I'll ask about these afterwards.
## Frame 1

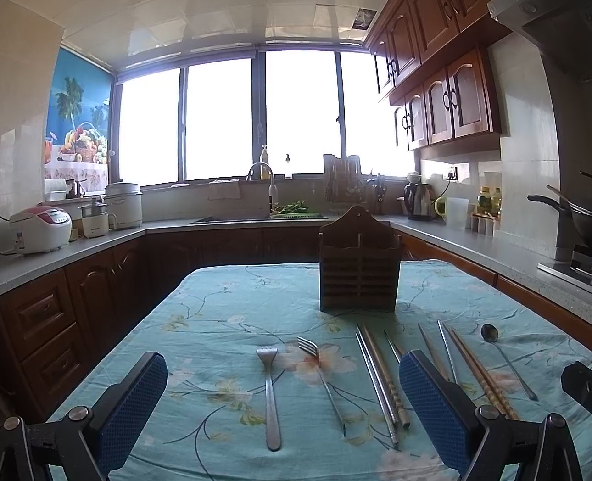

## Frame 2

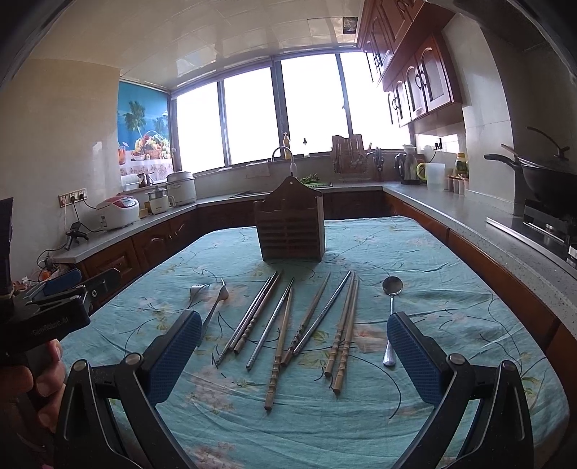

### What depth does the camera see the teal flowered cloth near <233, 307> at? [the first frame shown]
It's roughly 465 millimeters from the lens.

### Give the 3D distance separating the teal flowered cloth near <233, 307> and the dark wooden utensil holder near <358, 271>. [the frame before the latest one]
Close to 213 millimeters.

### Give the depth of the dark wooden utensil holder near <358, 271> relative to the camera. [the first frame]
It's 463 millimeters away.

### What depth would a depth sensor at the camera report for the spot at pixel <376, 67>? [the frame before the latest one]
Roughly 1948 millimeters from the viewpoint.

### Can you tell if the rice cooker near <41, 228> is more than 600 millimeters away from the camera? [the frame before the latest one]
Yep

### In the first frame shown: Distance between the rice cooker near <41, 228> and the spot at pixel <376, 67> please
The distance is about 2414 millimeters.

